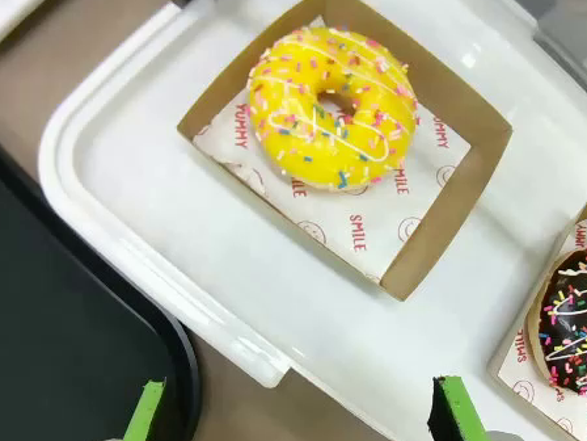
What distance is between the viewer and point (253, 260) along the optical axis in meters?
0.249

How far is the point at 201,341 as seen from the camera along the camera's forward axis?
0.796 ft

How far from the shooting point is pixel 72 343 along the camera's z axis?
0.763ft

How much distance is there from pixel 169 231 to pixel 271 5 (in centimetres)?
15.6

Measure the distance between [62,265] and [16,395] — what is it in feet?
0.259

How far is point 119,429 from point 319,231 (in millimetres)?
153

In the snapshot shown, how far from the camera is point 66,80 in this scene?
261mm

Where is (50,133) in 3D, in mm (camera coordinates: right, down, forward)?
(-131, -47, 229)

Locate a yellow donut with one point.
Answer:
(333, 110)

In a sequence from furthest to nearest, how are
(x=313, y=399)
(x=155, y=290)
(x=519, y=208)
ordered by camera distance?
1. (x=519, y=208)
2. (x=313, y=399)
3. (x=155, y=290)

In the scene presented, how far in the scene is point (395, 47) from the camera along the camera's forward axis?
267mm

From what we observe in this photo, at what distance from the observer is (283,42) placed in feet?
0.795

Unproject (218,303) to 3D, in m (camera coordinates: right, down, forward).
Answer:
(-0.037, 0.040, 0.228)

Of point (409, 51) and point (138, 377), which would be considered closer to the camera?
point (138, 377)

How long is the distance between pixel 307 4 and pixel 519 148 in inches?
6.53

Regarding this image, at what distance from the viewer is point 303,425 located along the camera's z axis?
0.241m

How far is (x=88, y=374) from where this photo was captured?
230mm

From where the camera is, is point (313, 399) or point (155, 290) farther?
point (313, 399)
